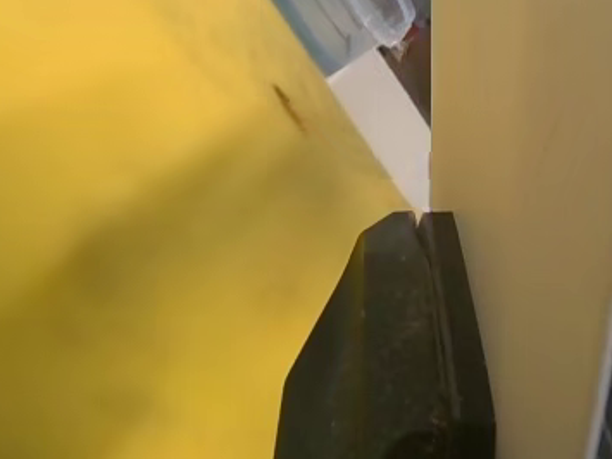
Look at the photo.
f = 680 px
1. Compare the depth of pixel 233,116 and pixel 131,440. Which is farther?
pixel 233,116
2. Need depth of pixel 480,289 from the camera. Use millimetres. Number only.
66
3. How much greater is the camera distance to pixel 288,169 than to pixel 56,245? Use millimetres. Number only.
147
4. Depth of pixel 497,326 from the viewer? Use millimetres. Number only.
62
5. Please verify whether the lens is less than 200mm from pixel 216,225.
No
